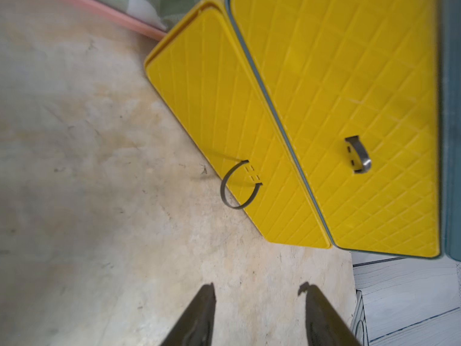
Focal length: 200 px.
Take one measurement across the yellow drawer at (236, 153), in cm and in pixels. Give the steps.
Real size ~ 18.5 cm
Endpoints: (178, 23), (276, 242)
Apparent size = sqrt((276 - 178)**2 + (242 - 23)**2) = 240 px
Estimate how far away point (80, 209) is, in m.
0.103
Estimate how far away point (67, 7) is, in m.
0.106
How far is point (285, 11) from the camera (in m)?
0.083
